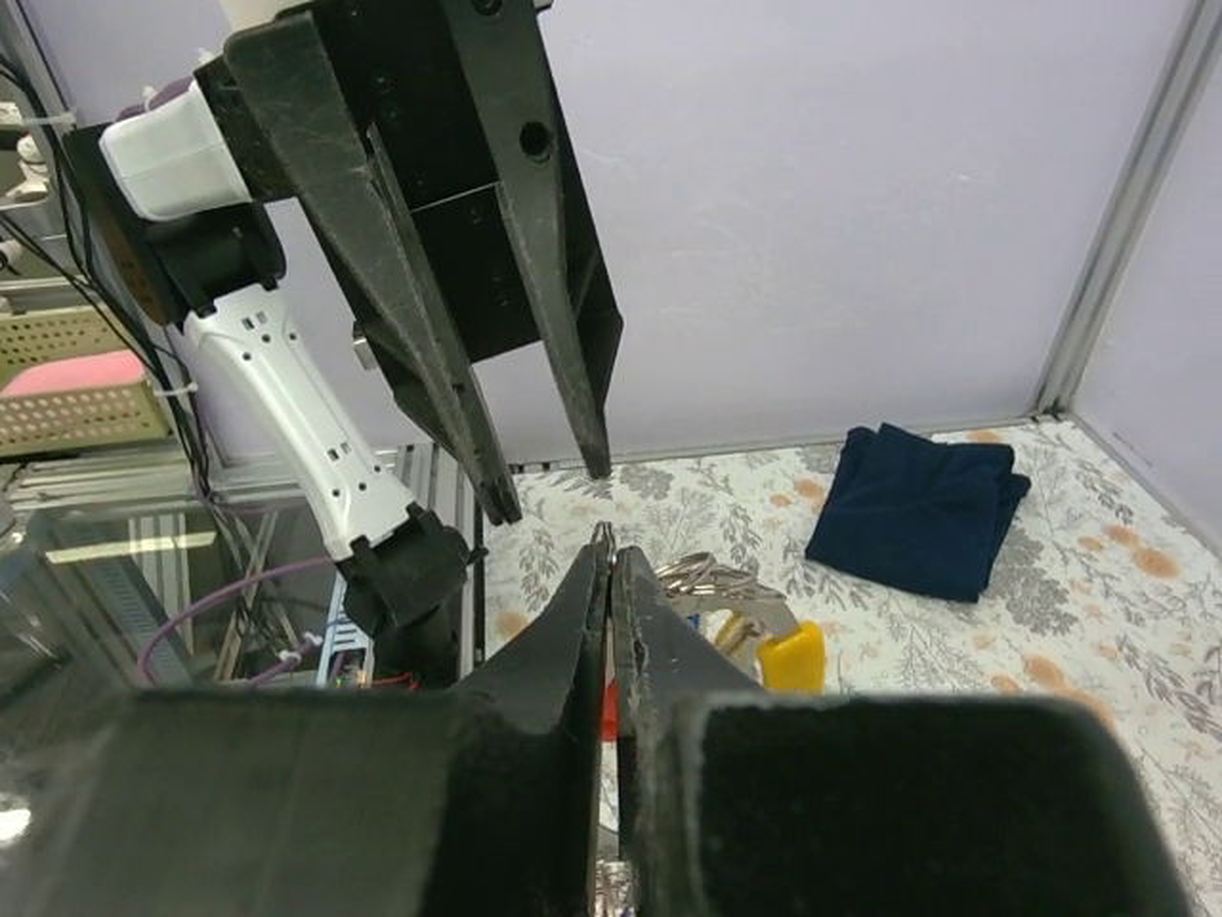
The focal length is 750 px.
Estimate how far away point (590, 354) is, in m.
0.214
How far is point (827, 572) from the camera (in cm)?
70.7
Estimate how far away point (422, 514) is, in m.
0.552
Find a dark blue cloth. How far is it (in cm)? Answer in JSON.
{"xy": [919, 514], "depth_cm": 71.6}
